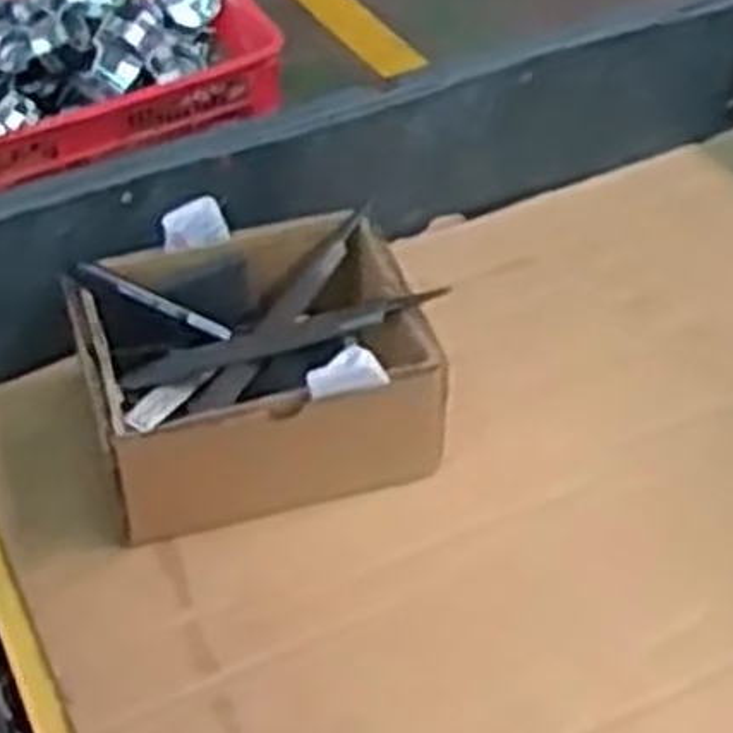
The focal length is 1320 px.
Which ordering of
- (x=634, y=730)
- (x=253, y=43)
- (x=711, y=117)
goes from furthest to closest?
(x=253, y=43) > (x=711, y=117) > (x=634, y=730)

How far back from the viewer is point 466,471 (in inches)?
31.85

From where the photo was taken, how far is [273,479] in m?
0.77

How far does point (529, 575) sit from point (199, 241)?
0.27 metres

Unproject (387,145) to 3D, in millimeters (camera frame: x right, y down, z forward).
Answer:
(14, -151, 902)

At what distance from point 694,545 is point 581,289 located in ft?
0.69

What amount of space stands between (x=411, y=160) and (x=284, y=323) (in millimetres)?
171

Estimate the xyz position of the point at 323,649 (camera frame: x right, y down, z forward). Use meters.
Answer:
(-0.024, 0.150, 0.730)

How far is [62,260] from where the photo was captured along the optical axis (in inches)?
33.22

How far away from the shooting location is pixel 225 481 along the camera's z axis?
0.76 metres

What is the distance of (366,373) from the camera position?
72.9cm

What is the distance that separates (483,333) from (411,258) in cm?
9.1

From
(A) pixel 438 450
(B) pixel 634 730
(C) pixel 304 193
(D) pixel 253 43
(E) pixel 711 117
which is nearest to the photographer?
(B) pixel 634 730

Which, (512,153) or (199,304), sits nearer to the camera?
(199,304)

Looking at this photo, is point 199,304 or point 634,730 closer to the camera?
point 634,730

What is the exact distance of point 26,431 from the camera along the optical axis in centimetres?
80.0

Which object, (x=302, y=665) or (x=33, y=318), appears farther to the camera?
(x=33, y=318)

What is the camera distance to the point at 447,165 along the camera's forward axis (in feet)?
3.06

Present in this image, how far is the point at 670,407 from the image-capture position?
2.823ft

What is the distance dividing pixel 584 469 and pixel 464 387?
3.43 inches

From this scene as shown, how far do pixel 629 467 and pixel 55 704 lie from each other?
14.21 inches

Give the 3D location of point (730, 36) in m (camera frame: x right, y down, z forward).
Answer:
(0.269, -0.246, 1.002)

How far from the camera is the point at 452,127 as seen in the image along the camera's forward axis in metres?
0.92
